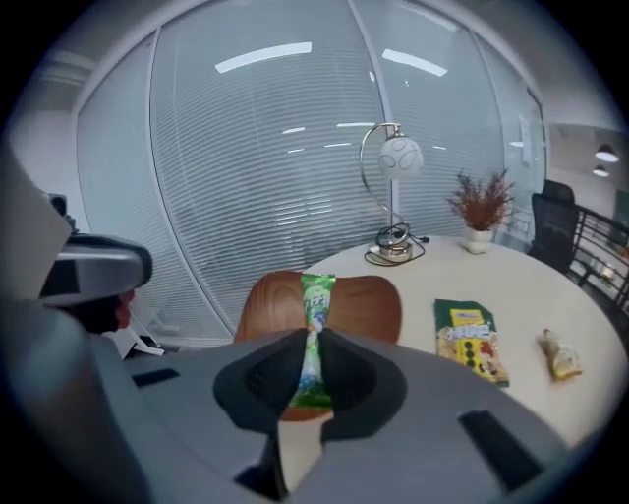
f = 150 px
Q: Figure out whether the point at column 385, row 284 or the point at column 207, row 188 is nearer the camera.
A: the point at column 385, row 284
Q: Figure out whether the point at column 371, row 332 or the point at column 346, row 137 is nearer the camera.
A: the point at column 371, row 332
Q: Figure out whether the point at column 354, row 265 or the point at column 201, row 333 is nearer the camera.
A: the point at column 354, row 265
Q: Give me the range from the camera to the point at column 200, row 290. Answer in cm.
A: around 73.0 centimetres
